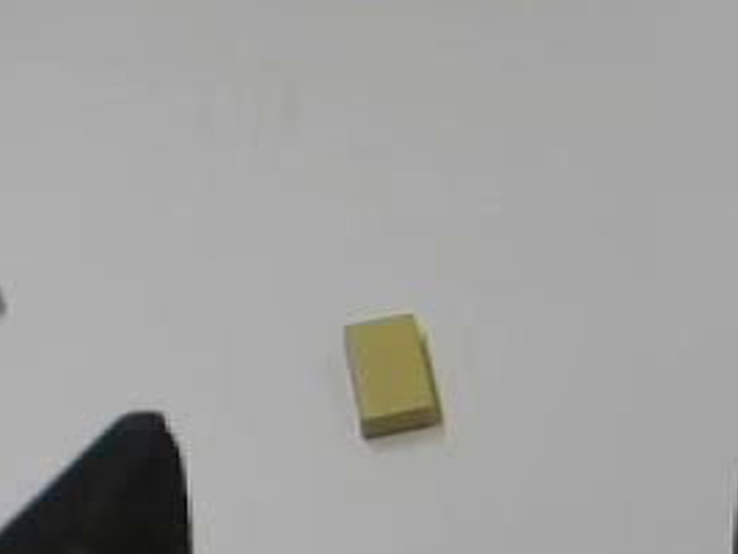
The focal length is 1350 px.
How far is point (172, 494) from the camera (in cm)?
11.0
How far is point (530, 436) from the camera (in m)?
0.38
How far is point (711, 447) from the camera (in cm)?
37.5
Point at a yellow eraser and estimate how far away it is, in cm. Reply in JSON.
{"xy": [384, 351], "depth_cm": 38.0}
